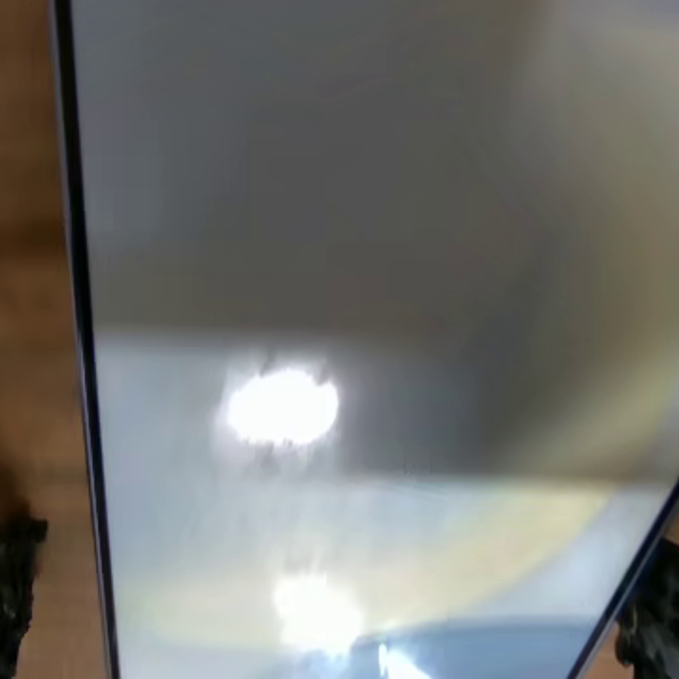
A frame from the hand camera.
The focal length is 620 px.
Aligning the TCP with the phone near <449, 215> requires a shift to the right.
